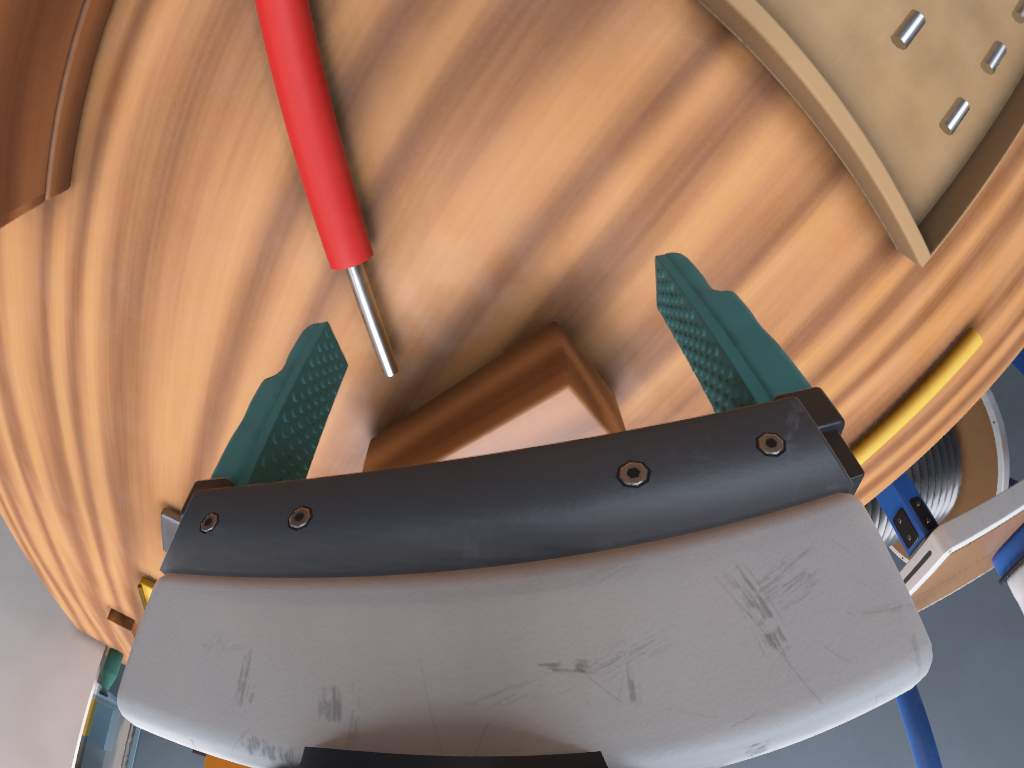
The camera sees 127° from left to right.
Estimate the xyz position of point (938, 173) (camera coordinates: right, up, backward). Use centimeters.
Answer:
(23.3, 11.5, -15.5)

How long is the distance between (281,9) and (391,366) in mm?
163

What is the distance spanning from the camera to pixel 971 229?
6.86 inches

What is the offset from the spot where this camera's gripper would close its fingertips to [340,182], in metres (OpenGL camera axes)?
(-0.058, 0.052, -0.005)

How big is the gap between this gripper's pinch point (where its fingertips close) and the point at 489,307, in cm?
6.1

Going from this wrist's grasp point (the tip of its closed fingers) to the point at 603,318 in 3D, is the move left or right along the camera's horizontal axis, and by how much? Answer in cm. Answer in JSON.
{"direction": "right", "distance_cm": 5.1}

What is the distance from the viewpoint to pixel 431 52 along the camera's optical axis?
14.0 cm

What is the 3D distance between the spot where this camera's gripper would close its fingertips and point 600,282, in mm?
74

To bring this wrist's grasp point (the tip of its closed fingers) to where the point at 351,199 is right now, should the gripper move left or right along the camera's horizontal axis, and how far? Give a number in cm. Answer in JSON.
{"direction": "left", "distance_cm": 5.6}

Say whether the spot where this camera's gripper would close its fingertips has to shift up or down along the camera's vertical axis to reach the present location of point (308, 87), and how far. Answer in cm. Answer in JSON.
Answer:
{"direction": "up", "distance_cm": 8.2}

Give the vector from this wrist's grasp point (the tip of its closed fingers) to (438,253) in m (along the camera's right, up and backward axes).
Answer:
(-0.025, 0.032, -0.042)

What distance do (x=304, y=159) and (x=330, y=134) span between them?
13mm

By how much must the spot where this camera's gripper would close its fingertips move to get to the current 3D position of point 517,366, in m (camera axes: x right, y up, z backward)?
(0.010, -0.016, -0.057)

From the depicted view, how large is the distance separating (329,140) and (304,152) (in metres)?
0.010

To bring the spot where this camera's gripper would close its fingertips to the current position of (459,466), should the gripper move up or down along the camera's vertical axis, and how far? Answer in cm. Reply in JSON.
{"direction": "down", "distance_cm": 3.6}

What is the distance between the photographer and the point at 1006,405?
1.050 m

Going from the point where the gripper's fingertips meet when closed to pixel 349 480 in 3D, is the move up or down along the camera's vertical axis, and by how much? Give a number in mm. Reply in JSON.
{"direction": "down", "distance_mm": 40}

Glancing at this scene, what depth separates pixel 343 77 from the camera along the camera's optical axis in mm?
142

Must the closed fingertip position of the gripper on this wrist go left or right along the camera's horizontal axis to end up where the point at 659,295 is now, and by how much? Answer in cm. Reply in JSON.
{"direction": "right", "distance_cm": 5.5}

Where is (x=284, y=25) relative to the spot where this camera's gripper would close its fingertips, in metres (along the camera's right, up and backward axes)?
(-0.072, 0.101, 0.038)
